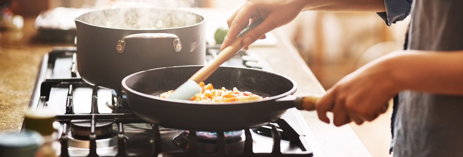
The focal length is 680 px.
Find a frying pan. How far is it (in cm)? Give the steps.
Pixel: (212, 111)
Endpoints: (127, 97), (315, 100)
Size in the image = √((315 - 127)² + (100 - 97)²) = 188 px
True size ≈ 29.9 cm
Distance = focal length × true size / size in the image = 680 × 29.9 / 188 = 108.1 cm
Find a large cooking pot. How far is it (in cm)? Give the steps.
Pixel: (136, 42)
Endpoints: (78, 50), (204, 33)
Size in the image = √((204 - 78)² + (50 - 33)²) = 127 px
True size ≈ 24.2 cm
Distance = focal length × true size / size in the image = 680 × 24.2 / 127 = 129.6 cm
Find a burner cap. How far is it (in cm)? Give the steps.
Pixel: (215, 135)
Endpoints: (185, 132), (242, 134)
Size in the image = √((242 - 185)² + (134 - 132)²) = 57 px
True size ≈ 9.8 cm
Distance = focal length × true size / size in the image = 680 × 9.8 / 57 = 116.9 cm
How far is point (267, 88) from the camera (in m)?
1.28
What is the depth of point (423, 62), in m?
0.94
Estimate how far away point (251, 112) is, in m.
1.07
